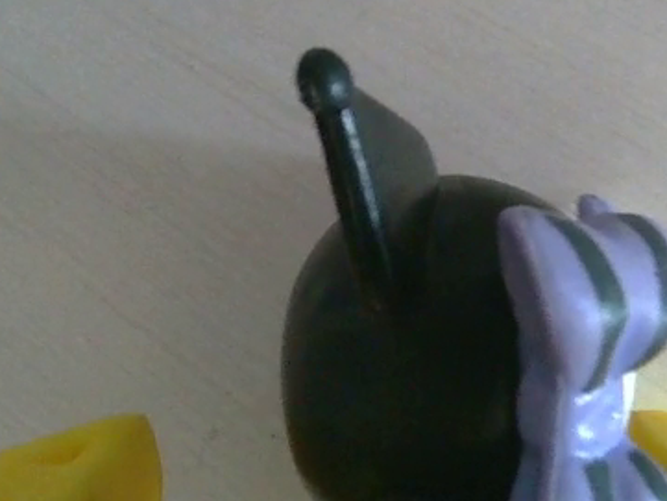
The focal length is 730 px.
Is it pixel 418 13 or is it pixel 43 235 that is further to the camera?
pixel 43 235

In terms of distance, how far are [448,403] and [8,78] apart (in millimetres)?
100

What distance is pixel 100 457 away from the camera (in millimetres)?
83

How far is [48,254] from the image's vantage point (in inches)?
4.89

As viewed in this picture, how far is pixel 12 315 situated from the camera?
12.7 cm

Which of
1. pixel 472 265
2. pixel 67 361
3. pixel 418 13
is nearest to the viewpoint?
pixel 472 265

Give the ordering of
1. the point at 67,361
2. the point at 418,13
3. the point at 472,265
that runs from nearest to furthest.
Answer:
the point at 472,265, the point at 418,13, the point at 67,361

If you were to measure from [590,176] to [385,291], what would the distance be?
4.5 cm

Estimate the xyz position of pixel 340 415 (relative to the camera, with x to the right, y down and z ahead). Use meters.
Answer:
(0.001, 0.016, 0.071)

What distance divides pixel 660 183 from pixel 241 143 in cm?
6.1

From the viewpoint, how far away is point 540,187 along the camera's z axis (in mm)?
98

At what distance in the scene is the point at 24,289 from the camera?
0.126 metres

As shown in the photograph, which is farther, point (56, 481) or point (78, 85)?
point (78, 85)

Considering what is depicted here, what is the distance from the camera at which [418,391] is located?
2.62 inches

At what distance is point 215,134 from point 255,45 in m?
0.015

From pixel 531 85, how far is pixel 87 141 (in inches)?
2.84

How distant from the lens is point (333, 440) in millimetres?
72

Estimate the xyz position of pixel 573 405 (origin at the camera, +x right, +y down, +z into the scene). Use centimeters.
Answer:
(1.8, 1.1, 5.4)

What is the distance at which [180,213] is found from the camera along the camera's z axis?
116 mm

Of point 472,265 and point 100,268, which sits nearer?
point 472,265

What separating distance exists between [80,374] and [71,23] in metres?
0.058

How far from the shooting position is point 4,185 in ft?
0.417

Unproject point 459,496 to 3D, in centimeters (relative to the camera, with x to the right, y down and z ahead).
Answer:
(1.1, 2.1, 6.6)
